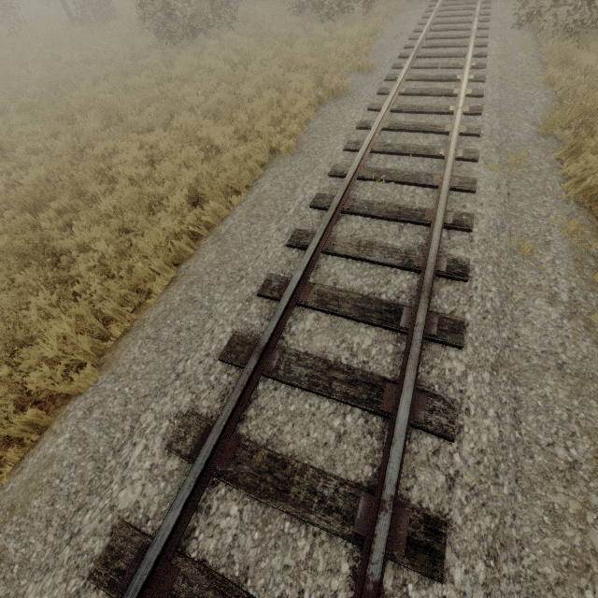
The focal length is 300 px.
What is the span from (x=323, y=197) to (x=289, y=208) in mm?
623

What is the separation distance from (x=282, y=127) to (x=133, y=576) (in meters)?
8.52

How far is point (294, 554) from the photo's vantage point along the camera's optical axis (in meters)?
2.33

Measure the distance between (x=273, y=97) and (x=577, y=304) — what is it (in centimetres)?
916

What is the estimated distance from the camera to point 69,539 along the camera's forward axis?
102 inches

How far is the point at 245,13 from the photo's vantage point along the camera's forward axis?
16.7 metres

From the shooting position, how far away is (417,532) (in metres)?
2.29

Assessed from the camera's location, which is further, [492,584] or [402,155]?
[402,155]

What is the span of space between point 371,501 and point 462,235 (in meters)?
3.61

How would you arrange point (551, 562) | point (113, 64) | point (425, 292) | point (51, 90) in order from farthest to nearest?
point (113, 64)
point (51, 90)
point (425, 292)
point (551, 562)

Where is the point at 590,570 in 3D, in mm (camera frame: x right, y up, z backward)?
(2163, -2011, -2215)

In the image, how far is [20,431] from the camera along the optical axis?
140 inches

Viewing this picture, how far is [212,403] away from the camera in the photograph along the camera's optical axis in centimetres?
314

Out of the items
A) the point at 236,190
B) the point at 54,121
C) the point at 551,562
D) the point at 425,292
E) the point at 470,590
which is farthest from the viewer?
the point at 54,121

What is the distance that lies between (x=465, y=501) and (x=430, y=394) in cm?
86

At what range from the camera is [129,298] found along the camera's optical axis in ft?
16.3

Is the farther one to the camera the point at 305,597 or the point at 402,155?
the point at 402,155

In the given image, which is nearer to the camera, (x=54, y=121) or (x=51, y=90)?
(x=54, y=121)

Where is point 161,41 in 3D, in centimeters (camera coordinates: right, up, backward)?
(-673, 1258, -1461)

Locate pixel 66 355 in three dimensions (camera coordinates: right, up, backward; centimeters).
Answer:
(-314, -76, -404)

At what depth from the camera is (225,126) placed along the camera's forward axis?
752cm

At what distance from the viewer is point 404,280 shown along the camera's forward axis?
3.89 m
